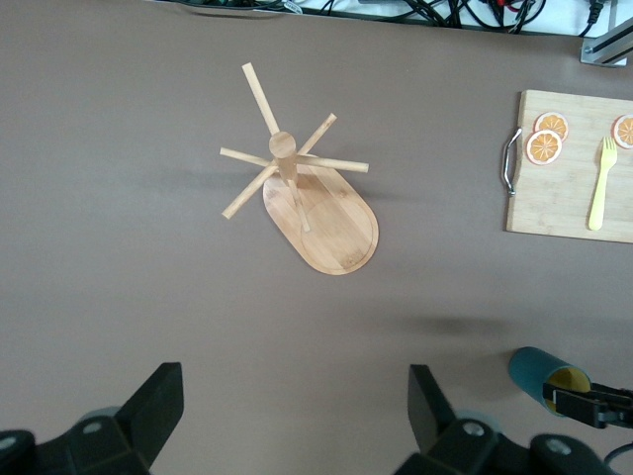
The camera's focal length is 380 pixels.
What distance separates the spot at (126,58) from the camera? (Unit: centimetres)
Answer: 61.4 centimetres
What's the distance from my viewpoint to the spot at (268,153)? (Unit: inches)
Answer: 24.9 inches
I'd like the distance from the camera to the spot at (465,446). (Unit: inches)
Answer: 3.9 inches
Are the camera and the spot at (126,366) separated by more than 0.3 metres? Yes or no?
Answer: yes
